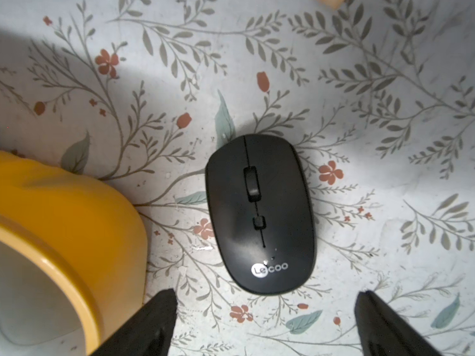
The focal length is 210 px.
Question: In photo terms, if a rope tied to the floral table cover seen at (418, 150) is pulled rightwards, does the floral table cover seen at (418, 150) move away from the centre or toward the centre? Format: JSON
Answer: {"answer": "away from the centre"}

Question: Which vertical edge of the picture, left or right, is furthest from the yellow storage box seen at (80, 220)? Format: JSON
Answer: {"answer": "right"}

